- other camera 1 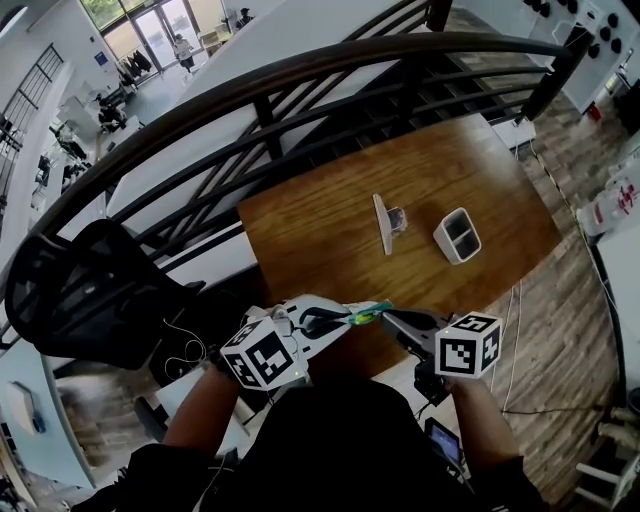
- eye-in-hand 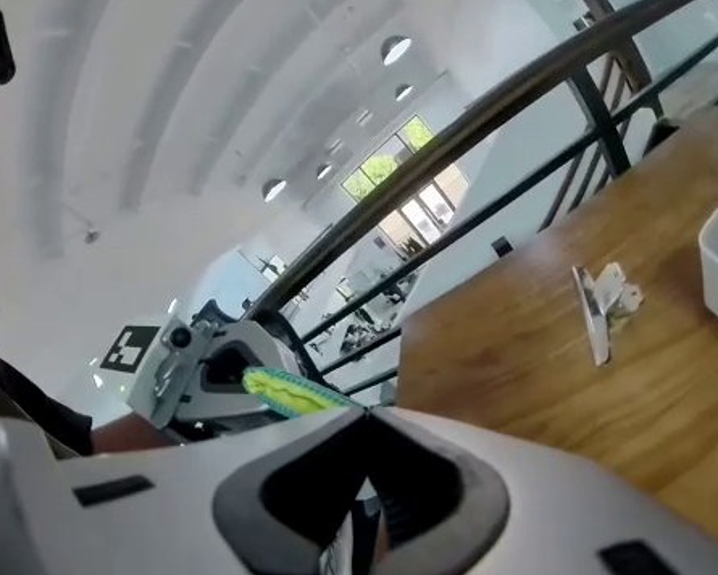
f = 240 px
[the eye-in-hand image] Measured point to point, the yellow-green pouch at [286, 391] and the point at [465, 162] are 8.46 m apart.
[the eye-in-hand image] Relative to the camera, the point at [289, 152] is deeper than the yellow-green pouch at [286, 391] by 5.68 m.
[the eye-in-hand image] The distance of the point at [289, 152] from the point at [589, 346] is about 6.97 m.
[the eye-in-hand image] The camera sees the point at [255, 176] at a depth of 5.73 m.
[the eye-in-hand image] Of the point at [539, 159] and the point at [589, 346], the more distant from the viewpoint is the point at [539, 159].
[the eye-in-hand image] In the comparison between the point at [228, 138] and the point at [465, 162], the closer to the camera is the point at [228, 138].
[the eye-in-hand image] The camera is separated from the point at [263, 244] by 6.85 m.
